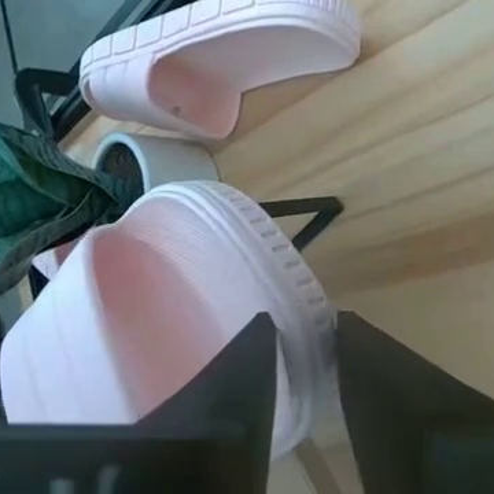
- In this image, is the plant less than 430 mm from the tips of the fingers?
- Yes.
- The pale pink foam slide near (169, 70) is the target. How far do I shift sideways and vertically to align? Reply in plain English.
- The horizontal and vertical correction to target the pale pink foam slide near (169, 70) is 79 mm to the left and 65 mm up.
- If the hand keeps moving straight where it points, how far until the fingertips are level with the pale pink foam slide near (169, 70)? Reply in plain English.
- Depth-wise, along the approach, the pale pink foam slide near (169, 70) lies in front of the fingers by 230 mm.
